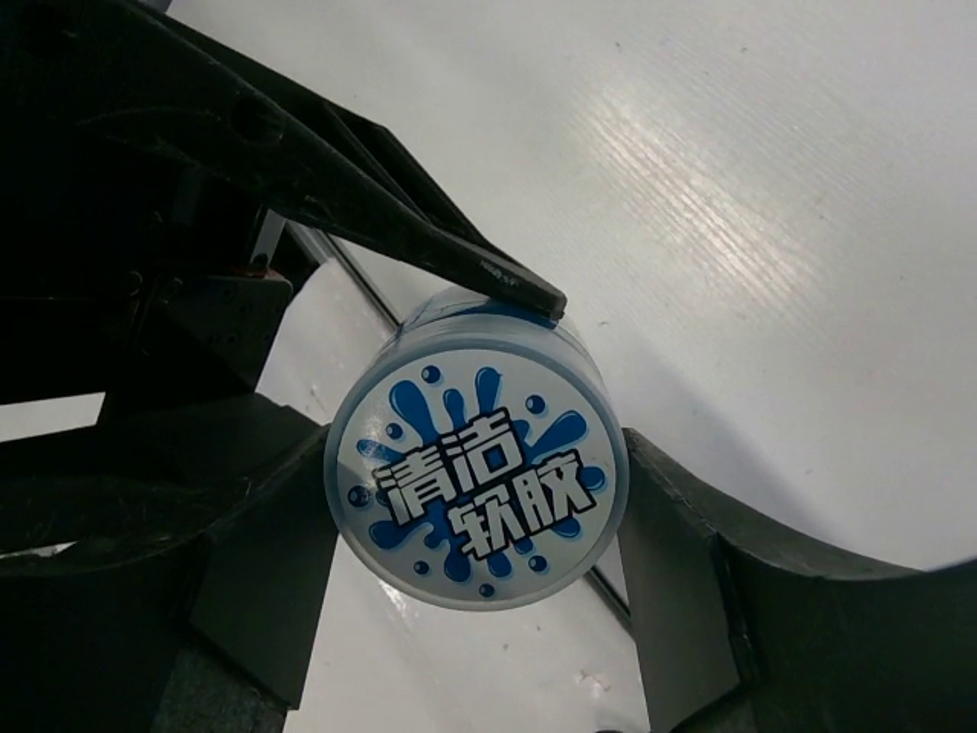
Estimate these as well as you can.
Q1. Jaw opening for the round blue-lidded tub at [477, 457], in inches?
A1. 2.5

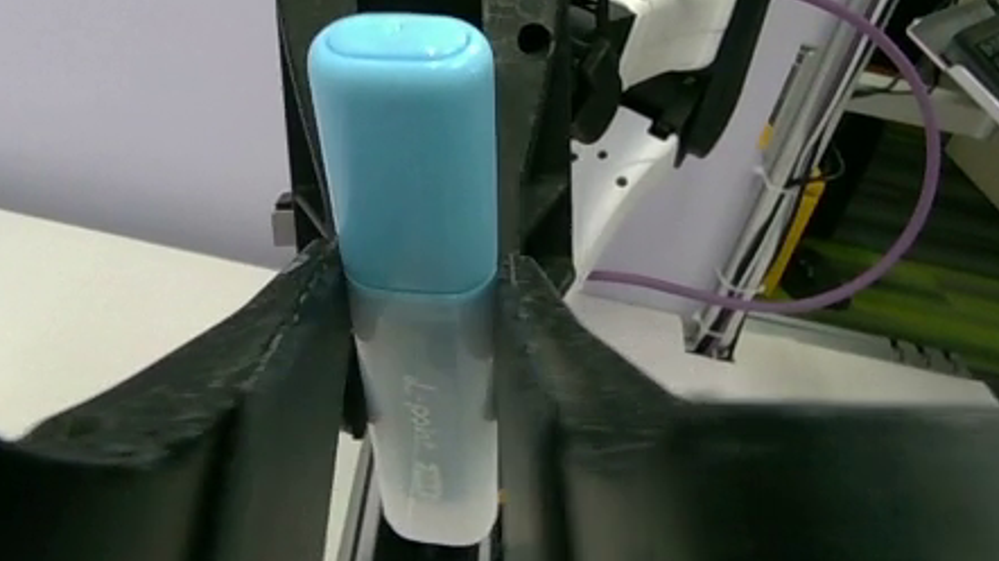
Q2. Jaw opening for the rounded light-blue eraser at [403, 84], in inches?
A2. 0.9

